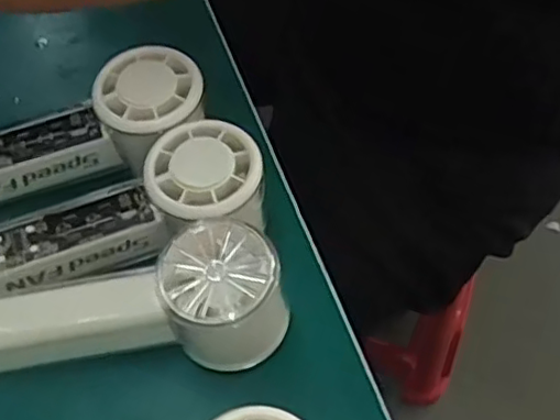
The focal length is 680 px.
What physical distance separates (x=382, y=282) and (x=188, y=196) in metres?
0.35

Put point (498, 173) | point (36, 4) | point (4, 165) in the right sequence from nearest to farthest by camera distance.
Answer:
1. point (36, 4)
2. point (4, 165)
3. point (498, 173)

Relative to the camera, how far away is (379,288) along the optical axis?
64.7 centimetres

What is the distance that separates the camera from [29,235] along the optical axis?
339 millimetres

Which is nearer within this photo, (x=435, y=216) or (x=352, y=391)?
(x=352, y=391)

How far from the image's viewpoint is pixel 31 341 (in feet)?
1.03

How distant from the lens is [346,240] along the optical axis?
24.55 inches

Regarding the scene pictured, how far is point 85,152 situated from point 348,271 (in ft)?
1.07

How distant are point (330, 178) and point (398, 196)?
0.06 m

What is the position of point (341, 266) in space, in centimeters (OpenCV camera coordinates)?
(5.8, 5.3, 63.4)

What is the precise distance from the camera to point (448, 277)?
64.5 centimetres

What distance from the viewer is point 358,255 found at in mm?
628

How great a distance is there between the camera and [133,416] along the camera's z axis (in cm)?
33.1

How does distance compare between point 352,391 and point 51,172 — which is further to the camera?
point 51,172

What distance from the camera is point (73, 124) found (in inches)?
14.43

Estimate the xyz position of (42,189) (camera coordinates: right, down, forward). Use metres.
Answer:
(-0.130, -0.011, 0.379)

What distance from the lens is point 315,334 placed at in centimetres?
34.9

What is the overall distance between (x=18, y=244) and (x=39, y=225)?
0.53 inches

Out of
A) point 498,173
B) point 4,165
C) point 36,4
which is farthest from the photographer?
point 498,173

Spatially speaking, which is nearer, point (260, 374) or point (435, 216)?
point (260, 374)

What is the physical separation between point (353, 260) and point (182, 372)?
31.5cm

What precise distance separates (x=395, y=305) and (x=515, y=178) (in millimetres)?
166

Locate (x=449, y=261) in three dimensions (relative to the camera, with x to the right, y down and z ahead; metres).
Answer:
(0.159, 0.048, 0.636)
